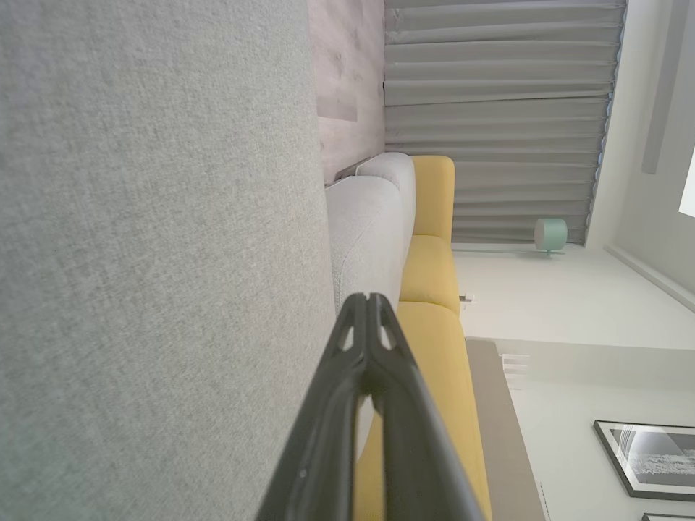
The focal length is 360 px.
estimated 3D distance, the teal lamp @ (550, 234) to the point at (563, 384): 1.6 m.
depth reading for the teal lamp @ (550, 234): 3.0 m.
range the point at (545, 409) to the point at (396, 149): 2.6 m.
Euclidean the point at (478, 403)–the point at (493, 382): 0.2 m.
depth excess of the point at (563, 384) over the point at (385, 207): 0.6 m.
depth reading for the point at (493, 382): 1.6 m.
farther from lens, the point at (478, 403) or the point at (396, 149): The point at (396, 149).
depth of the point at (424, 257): 2.3 m.
